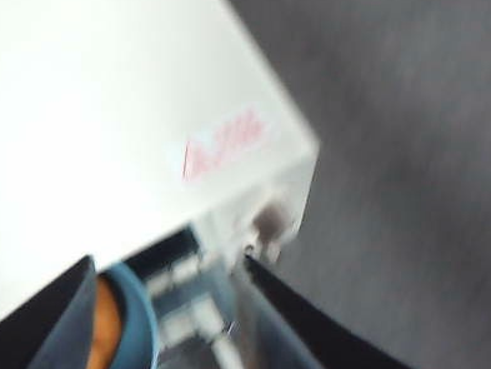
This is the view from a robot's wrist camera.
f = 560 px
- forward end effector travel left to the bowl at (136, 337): 6.9 in
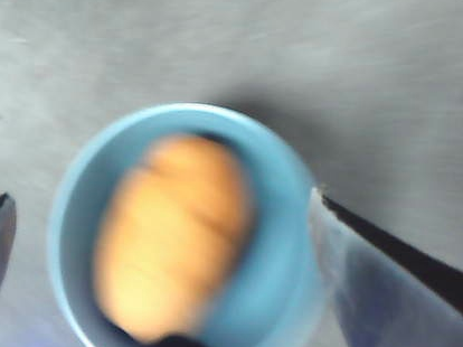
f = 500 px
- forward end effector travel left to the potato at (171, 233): 2.6 in
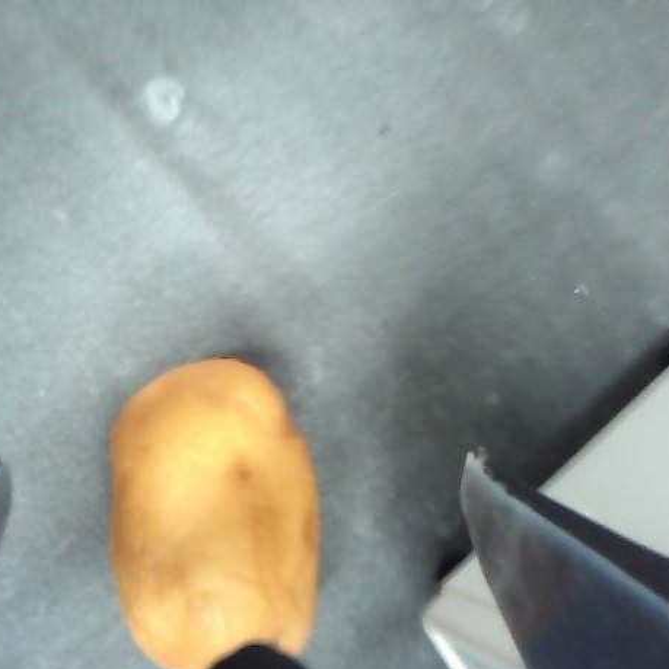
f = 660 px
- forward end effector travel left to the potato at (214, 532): 0.7 in
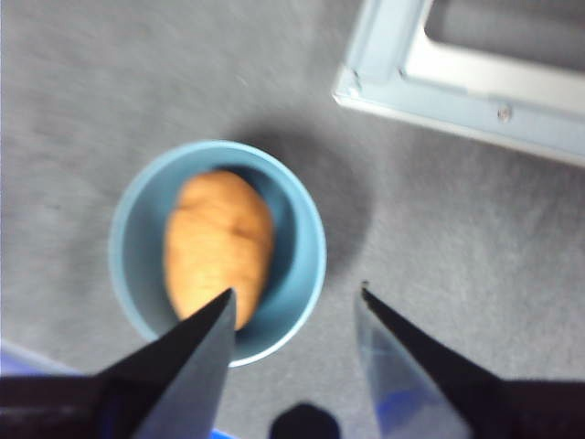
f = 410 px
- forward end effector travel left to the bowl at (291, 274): 4.3 in
